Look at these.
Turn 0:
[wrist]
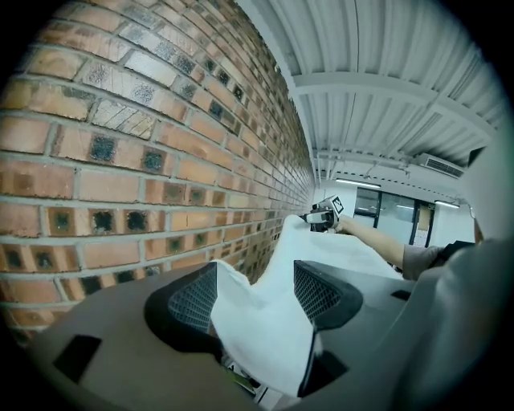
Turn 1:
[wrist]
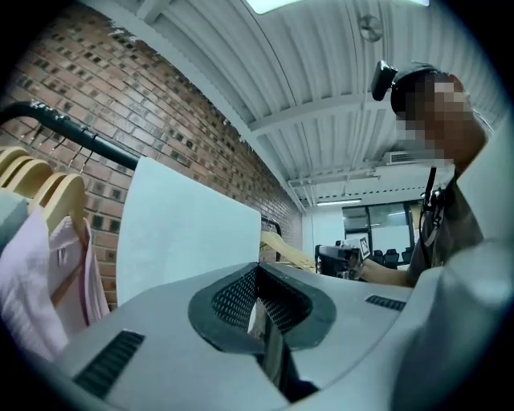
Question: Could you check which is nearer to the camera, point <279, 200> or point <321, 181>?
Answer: Point <279, 200>.

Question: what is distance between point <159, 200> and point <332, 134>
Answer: 2.13 m.

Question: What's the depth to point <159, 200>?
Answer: 0.17 m.

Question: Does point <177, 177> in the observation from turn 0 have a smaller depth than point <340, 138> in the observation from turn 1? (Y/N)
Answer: Y.

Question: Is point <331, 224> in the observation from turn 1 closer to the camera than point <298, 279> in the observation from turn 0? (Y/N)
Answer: N.

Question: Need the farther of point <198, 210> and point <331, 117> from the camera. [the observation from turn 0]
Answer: Point <331, 117>.

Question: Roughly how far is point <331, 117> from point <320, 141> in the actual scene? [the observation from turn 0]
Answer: 0.70 m.

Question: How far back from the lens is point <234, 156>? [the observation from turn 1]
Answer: 1.04 m.

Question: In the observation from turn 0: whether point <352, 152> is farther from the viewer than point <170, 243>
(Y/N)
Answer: Y.

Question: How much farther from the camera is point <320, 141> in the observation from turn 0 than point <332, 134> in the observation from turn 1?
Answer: 0.52 m.

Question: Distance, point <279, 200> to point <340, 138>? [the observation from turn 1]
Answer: 1.41 m.

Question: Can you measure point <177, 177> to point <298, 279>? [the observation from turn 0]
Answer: 0.28 m.

